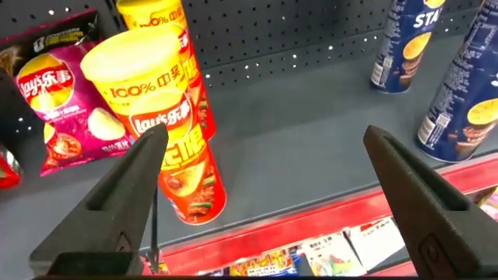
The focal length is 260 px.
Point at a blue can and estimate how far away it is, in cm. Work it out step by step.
Pixel: (414, 14)
Endpoints: (383, 36), (423, 49)
Size in the image = sqrt((423 - 383)^2 + (49 - 36)^2) = 42 px
Actual size: about 6.0 cm
Depth = focal length * actual size / size in the image = 260 * 6.0 / 42 = 37.1 cm
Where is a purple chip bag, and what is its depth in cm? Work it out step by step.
Pixel: (87, 136)
Endpoints: (44, 25), (82, 162)
Size in the image = sqrt((82 - 44)^2 + (162 - 25)^2) = 142 px
Actual size: about 20.0 cm
Depth = focal length * actual size / size in the image = 260 * 20.0 / 142 = 36.6 cm
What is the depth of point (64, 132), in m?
0.358
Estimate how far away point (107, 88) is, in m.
0.172
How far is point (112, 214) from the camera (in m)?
0.078
